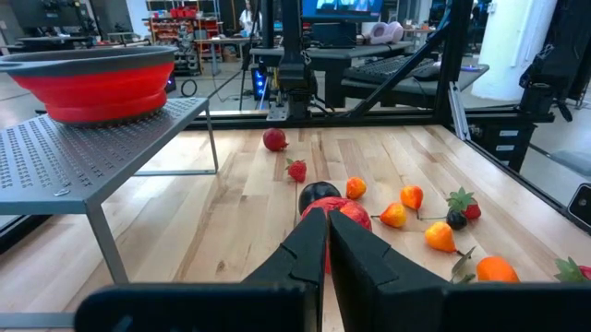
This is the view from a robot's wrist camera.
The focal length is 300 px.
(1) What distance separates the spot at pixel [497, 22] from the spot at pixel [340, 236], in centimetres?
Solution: 370.6 cm
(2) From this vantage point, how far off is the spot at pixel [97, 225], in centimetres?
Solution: 23.1 cm
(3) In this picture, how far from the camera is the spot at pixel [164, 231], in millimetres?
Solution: 432 mm
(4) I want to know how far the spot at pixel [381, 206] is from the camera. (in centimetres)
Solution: 47.8 cm
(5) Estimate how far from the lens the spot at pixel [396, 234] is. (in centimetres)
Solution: 41.2 cm
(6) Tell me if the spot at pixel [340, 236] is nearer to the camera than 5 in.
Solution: yes
